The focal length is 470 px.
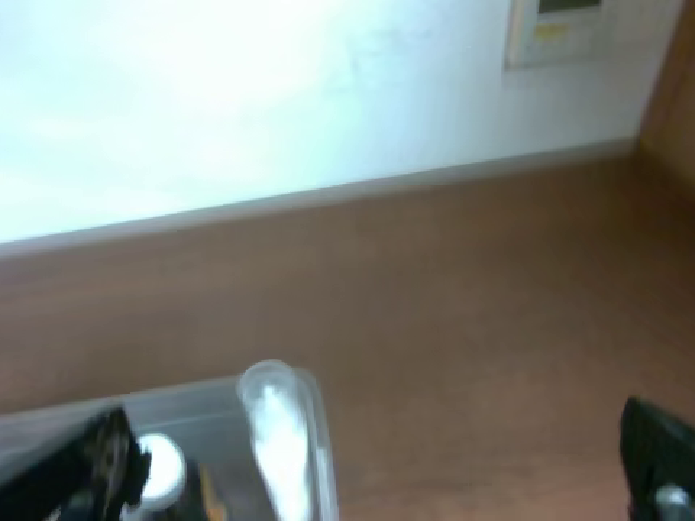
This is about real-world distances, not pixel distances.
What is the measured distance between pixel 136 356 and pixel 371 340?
22.7cm

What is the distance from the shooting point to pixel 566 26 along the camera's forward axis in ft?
1.824

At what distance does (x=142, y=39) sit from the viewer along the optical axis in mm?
493

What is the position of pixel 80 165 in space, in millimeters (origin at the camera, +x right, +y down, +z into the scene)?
(-323, -115, 573)

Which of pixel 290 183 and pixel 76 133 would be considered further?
pixel 290 183

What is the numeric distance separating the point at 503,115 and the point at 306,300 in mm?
371

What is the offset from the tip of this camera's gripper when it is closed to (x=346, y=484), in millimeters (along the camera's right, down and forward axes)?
(-2, 134, 257)

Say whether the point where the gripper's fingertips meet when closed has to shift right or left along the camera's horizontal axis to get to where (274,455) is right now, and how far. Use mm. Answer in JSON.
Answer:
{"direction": "left", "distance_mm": 42}

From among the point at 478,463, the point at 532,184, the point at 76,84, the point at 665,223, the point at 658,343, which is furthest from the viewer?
the point at 532,184

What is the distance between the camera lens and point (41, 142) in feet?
1.794

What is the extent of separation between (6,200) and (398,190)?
49.2 cm

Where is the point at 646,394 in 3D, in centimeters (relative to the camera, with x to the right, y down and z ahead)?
(25.1, 11.3, 38.6)

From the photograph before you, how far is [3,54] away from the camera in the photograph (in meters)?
0.481

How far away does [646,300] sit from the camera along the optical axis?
1.515ft

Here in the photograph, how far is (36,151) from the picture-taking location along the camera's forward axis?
552 millimetres

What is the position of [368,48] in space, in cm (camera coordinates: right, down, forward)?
(2.5, -24.4, 53.8)

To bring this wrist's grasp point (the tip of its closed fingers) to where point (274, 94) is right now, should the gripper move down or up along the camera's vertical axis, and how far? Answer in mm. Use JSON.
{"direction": "up", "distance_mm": 230}

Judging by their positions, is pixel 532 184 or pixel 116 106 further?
pixel 532 184

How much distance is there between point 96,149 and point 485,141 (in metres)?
0.500

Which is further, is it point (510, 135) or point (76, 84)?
point (510, 135)

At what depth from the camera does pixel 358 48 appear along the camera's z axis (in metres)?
0.536

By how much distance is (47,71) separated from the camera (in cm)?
49.9

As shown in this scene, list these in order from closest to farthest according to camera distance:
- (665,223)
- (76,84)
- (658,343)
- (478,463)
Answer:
(478,463), (658,343), (76,84), (665,223)

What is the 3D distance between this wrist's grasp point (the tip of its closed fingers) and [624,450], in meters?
0.050

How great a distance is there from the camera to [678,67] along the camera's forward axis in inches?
23.78

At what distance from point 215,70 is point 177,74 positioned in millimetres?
41

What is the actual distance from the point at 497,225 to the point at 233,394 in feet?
1.254
